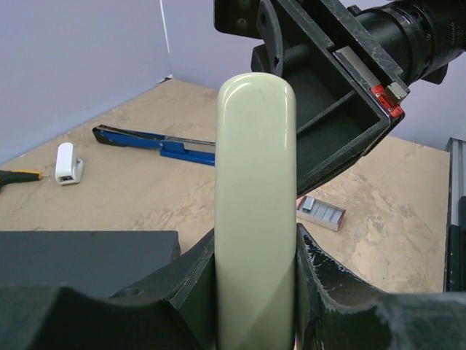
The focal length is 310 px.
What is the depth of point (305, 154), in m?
0.156
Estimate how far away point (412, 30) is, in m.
0.188
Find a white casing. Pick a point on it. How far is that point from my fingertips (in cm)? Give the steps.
Where the fingertips would meet: pixel (260, 231), depth ≈ 14.8 cm
White casing: pixel (69, 164), depth ≈ 48.5 cm
Ahead = object depth − fingertip depth = 48.5 − 14.8 = 33.7 cm
Right of the fingertips ≈ -31.7 cm
Down from the fingertips ≈ -4.6 cm
Distance = √(ahead² + right² + down²) = √(33.7² + (-31.7)² + (-4.6)²) = 46.5 cm
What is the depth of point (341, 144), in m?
0.160
